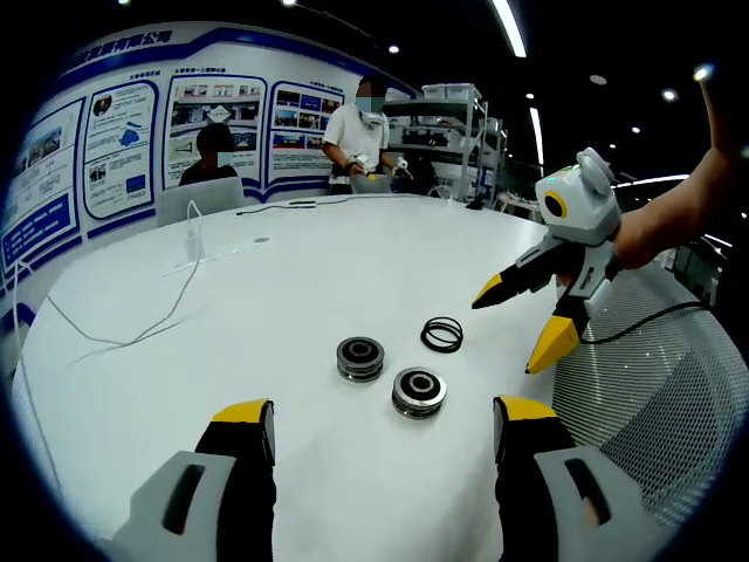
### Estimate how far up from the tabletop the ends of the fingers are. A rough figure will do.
0.06 m

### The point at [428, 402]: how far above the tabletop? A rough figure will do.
0.02 m

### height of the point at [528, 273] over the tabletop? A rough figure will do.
0.08 m

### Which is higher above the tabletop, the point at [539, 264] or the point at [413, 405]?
The point at [539, 264]

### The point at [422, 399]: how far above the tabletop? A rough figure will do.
0.02 m

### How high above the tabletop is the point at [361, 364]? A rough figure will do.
0.02 m

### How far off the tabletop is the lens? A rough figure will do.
0.17 m

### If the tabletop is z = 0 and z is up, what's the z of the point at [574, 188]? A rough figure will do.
0.18 m

